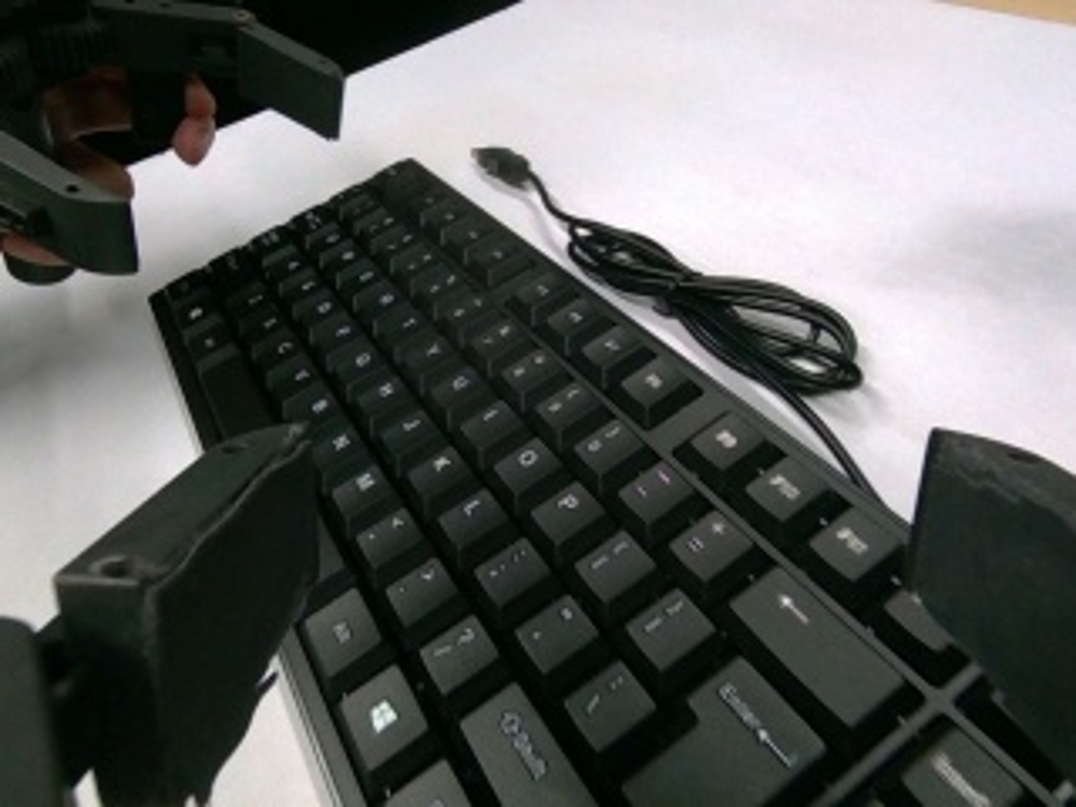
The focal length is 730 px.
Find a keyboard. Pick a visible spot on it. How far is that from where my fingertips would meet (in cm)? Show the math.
Where the fingertips would meet: pixel (595, 446), depth: about 11.2 cm
Keyboard: pixel (613, 627), depth: about 15.5 cm
Ahead = object depth - fingertip depth = 15.5 - 11.2 = 4.3 cm
Right of the fingertips: about 0.7 cm
Down from the fingertips: about 4.1 cm
Straight-line distance = sqrt(ahead^2 + right^2 + down^2) = sqrt(4.3^2 + 0.7^2 + 4.1^2) = 6.0 cm
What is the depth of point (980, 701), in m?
0.127
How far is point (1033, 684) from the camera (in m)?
0.073
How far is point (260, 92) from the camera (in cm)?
25.8
